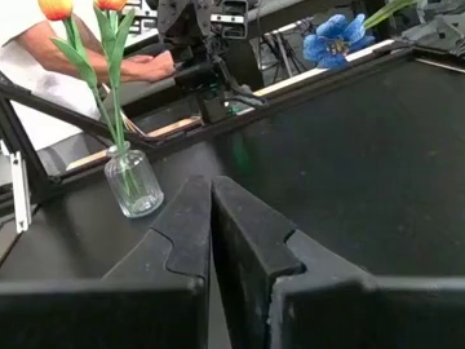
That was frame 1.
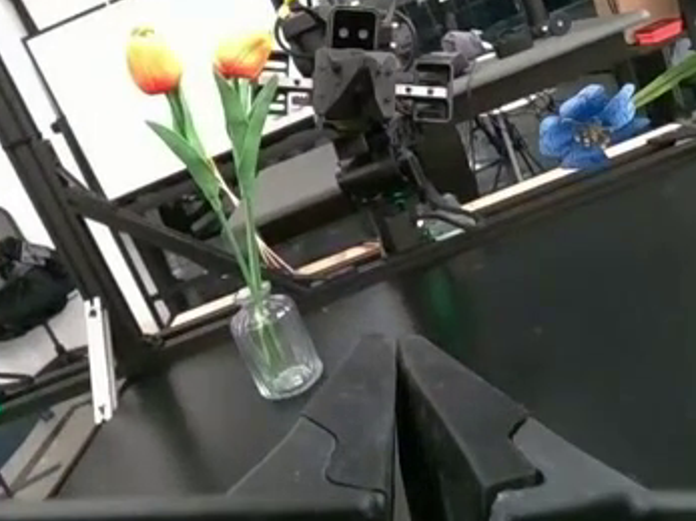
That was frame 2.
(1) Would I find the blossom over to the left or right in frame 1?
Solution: Right.
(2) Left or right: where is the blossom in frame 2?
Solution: Right.
